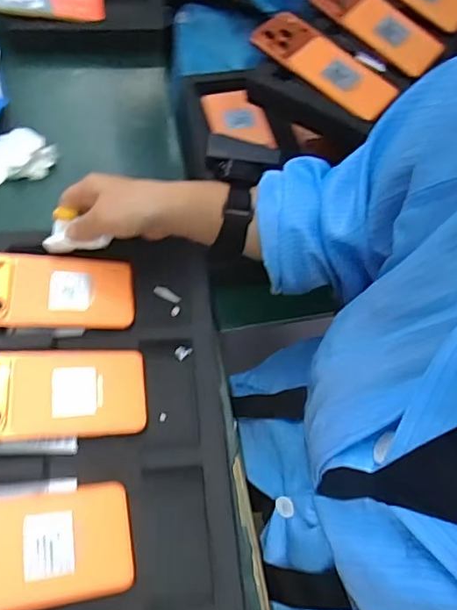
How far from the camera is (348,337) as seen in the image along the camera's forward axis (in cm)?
34.3

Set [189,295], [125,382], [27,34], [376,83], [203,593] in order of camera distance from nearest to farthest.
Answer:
[203,593] → [125,382] → [189,295] → [376,83] → [27,34]

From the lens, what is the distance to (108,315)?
0.489 metres

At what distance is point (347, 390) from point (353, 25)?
1.619ft

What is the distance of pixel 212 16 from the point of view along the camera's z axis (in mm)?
935

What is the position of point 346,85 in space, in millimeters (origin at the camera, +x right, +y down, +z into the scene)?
(129, -241, 577)

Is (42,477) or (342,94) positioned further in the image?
(342,94)

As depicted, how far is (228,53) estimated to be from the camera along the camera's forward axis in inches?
36.92

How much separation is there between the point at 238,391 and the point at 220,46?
0.641 metres

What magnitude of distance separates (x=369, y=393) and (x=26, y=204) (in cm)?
46.4

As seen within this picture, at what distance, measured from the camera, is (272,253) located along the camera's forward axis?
0.466 meters

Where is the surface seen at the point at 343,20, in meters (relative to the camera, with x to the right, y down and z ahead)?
(0.136, -0.338, 0.624)

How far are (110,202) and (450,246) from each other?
0.285 metres

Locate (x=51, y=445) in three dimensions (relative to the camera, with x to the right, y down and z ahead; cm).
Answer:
(-15.2, 12.0, 43.2)

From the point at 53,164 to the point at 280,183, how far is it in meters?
0.301

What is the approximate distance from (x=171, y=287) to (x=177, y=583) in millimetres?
271

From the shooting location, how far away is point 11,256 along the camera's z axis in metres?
0.491

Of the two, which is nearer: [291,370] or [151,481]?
[151,481]

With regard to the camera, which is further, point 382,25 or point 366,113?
point 382,25

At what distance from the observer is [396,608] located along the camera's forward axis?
0.853 ft

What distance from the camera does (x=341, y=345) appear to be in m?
0.349

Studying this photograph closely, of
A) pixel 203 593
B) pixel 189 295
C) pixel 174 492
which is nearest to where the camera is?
pixel 203 593

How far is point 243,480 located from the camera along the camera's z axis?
44.9 centimetres
